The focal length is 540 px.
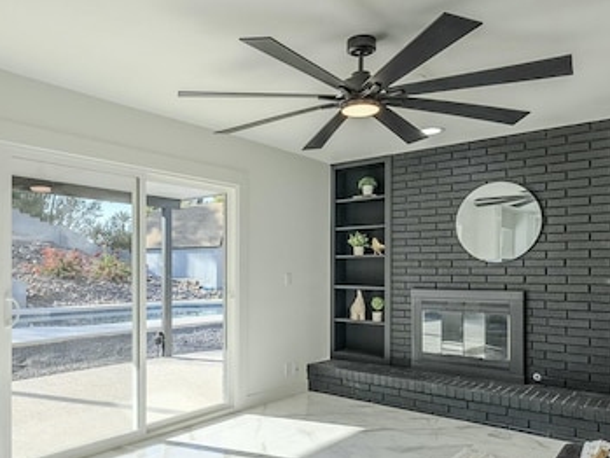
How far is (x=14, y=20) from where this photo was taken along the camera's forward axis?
2.57 metres

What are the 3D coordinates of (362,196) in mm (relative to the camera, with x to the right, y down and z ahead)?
(593, -328, 5812)

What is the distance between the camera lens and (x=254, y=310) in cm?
495

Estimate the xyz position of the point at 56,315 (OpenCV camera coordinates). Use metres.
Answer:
(-1.68, 0.59, 3.49)

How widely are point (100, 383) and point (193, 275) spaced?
4.15 feet

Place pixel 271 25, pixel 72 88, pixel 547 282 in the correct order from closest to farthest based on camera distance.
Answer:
pixel 271 25
pixel 72 88
pixel 547 282

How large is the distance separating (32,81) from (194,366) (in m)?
2.60

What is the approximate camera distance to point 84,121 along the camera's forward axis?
3.62 meters

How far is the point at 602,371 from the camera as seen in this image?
14.6 ft

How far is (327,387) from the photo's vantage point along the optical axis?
17.7 feet

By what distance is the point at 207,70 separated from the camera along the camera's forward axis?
323cm

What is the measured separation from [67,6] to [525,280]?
4099 millimetres

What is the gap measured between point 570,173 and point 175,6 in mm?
3585

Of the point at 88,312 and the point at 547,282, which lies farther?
the point at 547,282

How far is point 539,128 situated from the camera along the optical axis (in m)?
4.79

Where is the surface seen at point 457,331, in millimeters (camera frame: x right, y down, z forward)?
(1410, 970, 5119)

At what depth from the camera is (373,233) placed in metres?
5.96

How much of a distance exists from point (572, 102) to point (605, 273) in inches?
56.0

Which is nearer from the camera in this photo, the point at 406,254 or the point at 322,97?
the point at 322,97

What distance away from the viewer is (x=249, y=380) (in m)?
4.84

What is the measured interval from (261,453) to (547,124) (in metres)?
3.48

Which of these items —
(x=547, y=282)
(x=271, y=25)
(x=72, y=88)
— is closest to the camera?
(x=271, y=25)

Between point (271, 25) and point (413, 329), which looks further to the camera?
point (413, 329)
